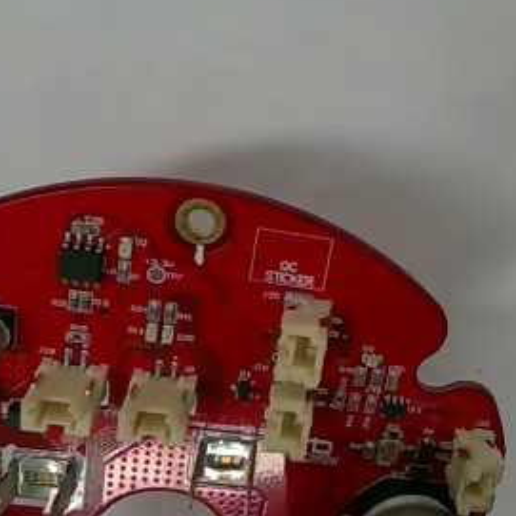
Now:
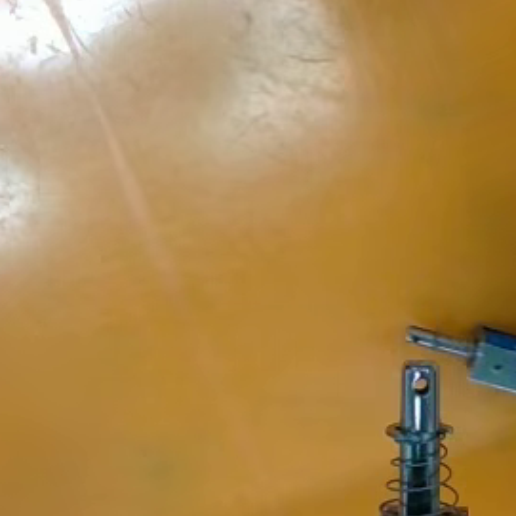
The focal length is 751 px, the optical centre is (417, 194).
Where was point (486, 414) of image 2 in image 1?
out of view
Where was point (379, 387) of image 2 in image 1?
out of view
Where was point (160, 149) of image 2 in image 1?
out of view
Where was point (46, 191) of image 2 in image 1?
out of view
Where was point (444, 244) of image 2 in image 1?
out of view
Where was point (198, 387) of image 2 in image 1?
out of view
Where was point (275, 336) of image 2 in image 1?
out of view
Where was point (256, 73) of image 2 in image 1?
out of view
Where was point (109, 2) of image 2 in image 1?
out of view
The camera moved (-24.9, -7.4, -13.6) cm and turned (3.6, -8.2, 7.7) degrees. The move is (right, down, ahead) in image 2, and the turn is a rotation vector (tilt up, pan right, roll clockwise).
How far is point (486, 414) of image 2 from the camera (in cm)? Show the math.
Match in image 1: out of view, so can't triangulate
Depth ≈ 25.7 cm
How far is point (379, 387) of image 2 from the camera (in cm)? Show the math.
Match in image 1: out of view, so can't triangulate
Depth ≈ 25.4 cm
